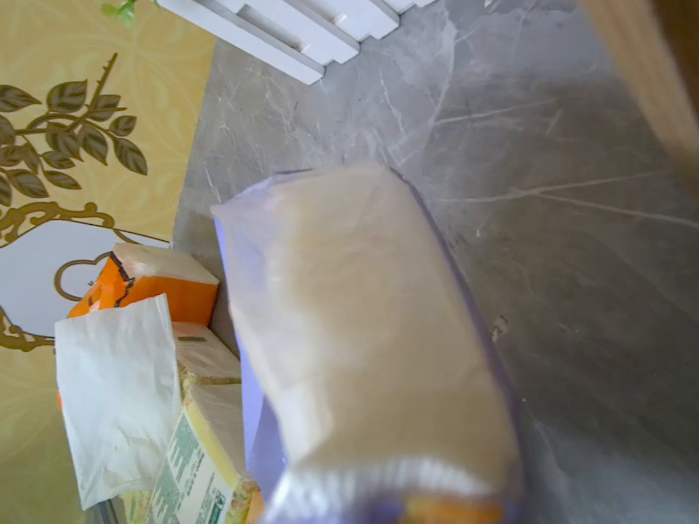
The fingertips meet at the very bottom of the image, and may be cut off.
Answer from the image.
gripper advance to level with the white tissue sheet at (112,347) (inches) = 6
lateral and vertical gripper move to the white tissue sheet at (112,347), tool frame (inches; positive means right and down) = [-7, 3]
